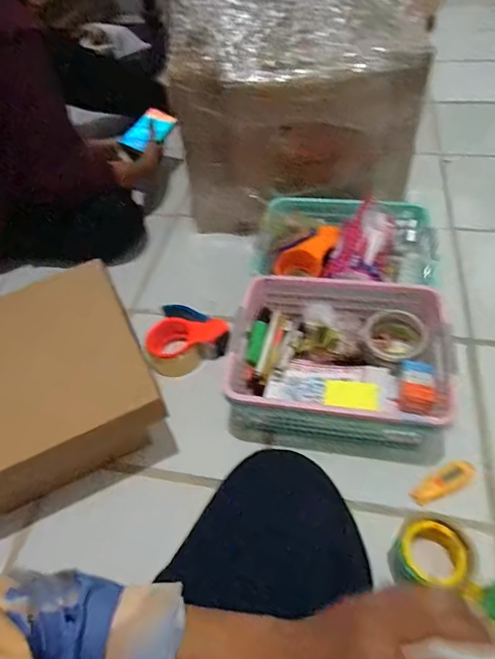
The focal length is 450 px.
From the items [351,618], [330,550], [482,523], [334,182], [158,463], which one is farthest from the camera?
[334,182]

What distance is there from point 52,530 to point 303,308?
496 millimetres

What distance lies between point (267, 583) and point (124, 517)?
239mm

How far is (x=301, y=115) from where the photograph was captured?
81.7 cm

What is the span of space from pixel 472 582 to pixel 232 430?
363 millimetres

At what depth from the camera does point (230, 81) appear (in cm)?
77.7

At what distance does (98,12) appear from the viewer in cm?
199.0

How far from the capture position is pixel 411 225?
2.696 feet

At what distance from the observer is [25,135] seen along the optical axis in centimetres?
103.6

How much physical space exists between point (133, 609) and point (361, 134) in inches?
32.71

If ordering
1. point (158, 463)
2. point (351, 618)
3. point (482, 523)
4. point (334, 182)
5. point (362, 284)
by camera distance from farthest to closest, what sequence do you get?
1. point (334, 182)
2. point (362, 284)
3. point (158, 463)
4. point (482, 523)
5. point (351, 618)

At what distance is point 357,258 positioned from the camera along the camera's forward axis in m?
0.759

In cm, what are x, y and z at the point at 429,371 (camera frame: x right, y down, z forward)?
(26.5, 6.1, 65.2)

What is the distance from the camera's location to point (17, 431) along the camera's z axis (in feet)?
2.502

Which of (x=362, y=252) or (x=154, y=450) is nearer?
(x=154, y=450)

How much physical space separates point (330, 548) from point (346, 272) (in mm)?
448

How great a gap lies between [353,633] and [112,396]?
0.635m

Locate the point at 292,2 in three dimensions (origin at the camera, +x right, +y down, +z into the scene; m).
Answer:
(0.076, -0.555, 0.761)

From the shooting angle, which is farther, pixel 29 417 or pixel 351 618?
pixel 29 417

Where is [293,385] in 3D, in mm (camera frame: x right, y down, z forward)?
(71, 86, 684)

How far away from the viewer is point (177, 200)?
1145 mm

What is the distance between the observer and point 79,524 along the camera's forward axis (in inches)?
23.05
